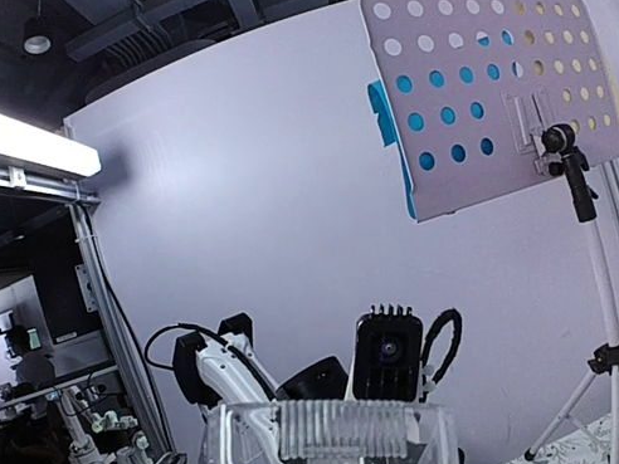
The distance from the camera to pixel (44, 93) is 2944 millimetres.
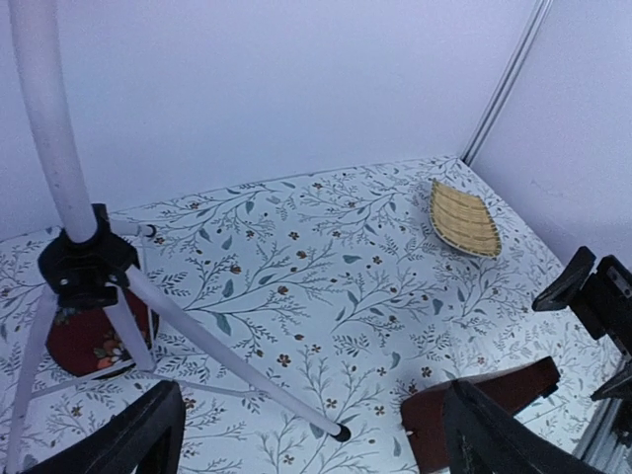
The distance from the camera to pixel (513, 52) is 679 millimetres.
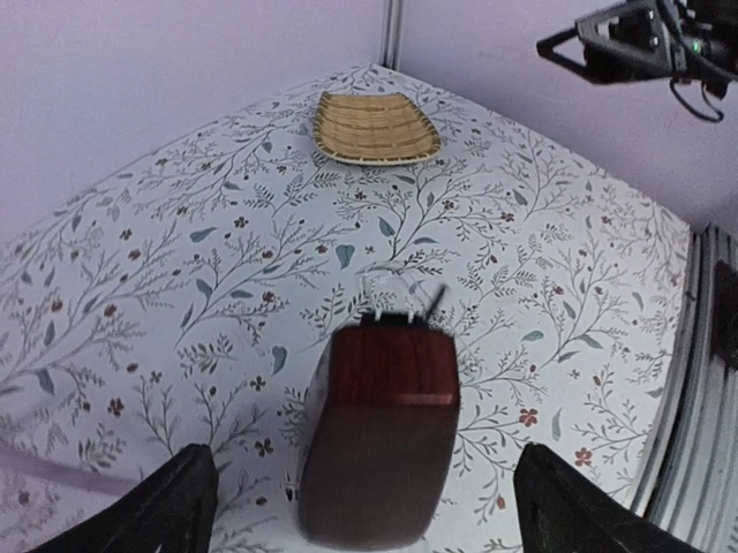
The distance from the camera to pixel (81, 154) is 416 millimetres.
